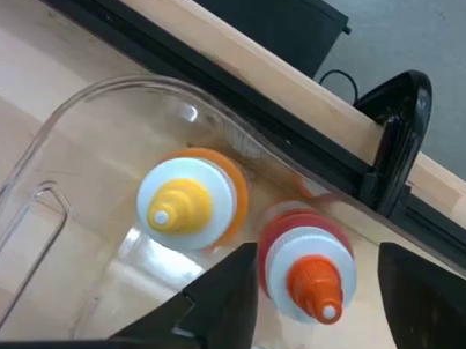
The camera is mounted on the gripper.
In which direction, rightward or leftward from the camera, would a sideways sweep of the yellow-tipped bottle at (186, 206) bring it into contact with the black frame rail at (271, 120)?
rightward
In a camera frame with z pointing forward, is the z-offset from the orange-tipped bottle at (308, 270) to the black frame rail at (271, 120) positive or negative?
positive
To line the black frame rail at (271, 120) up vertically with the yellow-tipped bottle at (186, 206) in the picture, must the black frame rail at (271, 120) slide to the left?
yes
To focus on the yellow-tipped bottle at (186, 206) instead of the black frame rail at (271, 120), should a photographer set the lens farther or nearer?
nearer
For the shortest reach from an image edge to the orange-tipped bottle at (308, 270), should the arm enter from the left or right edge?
right
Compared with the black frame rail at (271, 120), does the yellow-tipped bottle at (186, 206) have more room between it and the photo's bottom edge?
no
